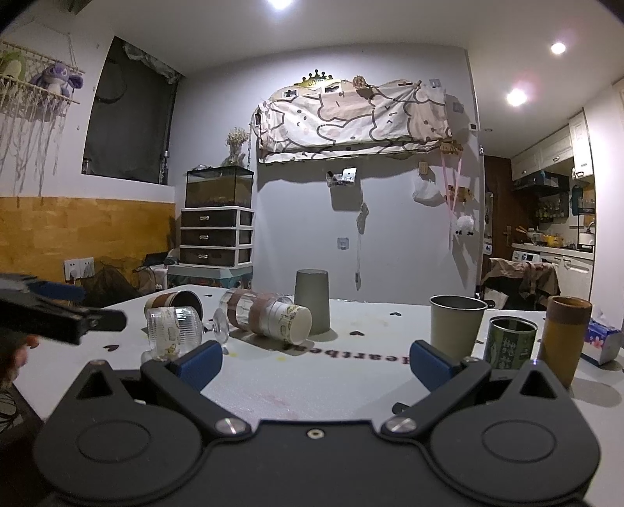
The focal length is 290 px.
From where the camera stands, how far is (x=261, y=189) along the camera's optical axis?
1469 millimetres

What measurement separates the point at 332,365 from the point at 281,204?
1163 millimetres

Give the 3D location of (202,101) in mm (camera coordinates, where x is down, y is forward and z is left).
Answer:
(-1063, 1493, 727)

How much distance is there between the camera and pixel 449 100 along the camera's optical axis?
3.802 feet

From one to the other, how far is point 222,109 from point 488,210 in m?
3.012

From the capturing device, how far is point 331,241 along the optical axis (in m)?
1.415

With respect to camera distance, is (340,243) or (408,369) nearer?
(408,369)

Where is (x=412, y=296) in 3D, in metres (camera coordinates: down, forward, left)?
(0.123, 1.341, -0.446)

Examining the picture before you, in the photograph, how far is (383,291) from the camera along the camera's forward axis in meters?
1.376

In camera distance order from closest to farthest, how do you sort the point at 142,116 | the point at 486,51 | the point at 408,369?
the point at 408,369 < the point at 486,51 < the point at 142,116

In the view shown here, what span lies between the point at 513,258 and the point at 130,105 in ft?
12.145

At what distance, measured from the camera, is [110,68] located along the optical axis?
0.955 meters

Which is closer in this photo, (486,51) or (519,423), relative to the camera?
(519,423)

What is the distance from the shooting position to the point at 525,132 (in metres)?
1.950

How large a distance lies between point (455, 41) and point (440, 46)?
0.100m

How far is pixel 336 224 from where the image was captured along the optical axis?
1398 millimetres

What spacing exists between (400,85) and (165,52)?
137.0 cm

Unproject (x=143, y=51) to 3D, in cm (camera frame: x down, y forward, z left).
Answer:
(-128.4, 109.2, 102.4)

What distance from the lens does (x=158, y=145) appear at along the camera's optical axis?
1.500 meters

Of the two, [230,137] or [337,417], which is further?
[230,137]

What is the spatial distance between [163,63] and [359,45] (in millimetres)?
1200

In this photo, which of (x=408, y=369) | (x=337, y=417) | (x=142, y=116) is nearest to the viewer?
(x=337, y=417)

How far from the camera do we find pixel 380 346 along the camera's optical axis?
48.6 centimetres
